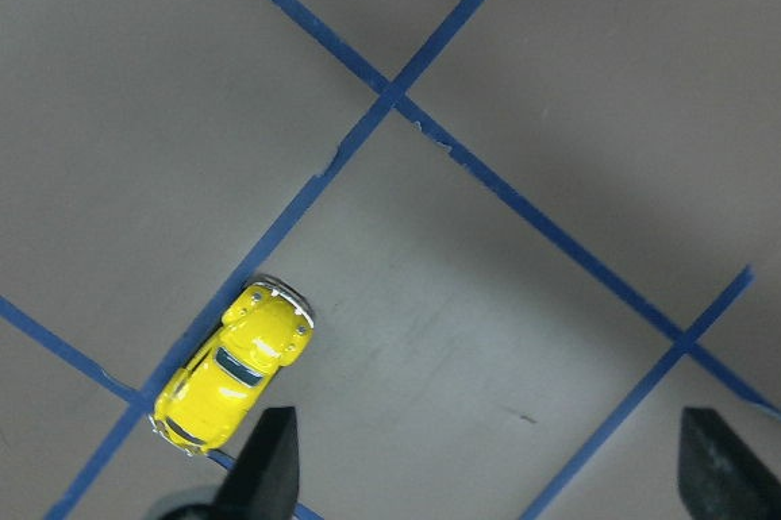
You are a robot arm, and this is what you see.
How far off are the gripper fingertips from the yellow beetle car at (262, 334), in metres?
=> 0.221 metres
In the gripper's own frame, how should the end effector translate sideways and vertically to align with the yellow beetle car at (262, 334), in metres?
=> left: 0.111 metres, down: 0.040 metres
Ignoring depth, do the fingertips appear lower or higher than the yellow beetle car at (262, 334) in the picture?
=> lower
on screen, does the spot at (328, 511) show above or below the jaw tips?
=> below
